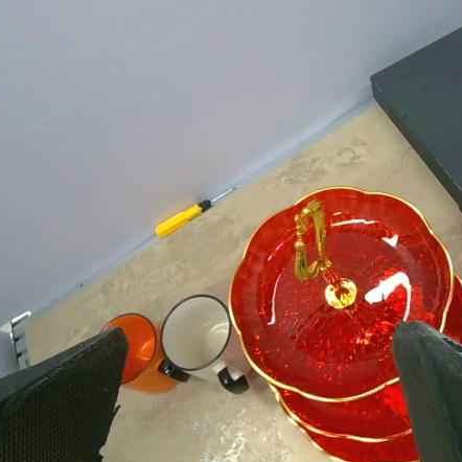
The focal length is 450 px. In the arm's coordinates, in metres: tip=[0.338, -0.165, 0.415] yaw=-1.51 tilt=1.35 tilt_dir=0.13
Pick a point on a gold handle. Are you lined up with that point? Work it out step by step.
Gold handle: at (313, 239)
Where the gripper would land if it went straight down: (371, 433)
Offset right in the picture ≈ -0.021 m
Offset up in the picture ≈ 0.127 m
Picture right, in the arm's axes = (cos(yaw), sin(yaw)) = (cos(-1.51), sin(-1.51)) = (0.061, -0.998)
Picture up, in the arm's axes = (-sin(yaw), cos(yaw)) = (0.998, 0.061)
Move = offset right * picture right + offset up * picture up = -0.021 * (0.061, -0.998) + 0.127 * (0.998, 0.061) = (0.125, 0.029) m
Target = tip + move = (0.338, -0.165) + (0.125, 0.029) = (0.463, -0.136) m
Length of the move = sqrt(0.125^2 + 0.029^2) = 0.128 m
Lined up (within 0.02 m)? 0.128 >= 0.02, so no
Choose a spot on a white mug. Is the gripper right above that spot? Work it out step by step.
White mug: at (197, 335)
Where the gripper would land if it went straight down: (371, 433)
Offset right in the picture ≈ -0.214 m
Offset up in the picture ≈ 0.132 m
Picture right, in the arm's axes = (cos(yaw), sin(yaw)) = (cos(-1.51), sin(-1.51)) = (0.061, -0.998)
Picture up, in the arm's axes = (-sin(yaw), cos(yaw)) = (0.998, 0.061)
Move = offset right * picture right + offset up * picture up = -0.214 * (0.061, -0.998) + 0.132 * (0.998, 0.061) = (0.119, 0.222) m
Target = tip + move = (0.338, -0.165) + (0.119, 0.222) = (0.457, 0.057) m
Length of the move = sqrt(0.119^2 + 0.222^2) = 0.252 m
Lined up (within 0.02 m)? 0.252 >= 0.02, so no
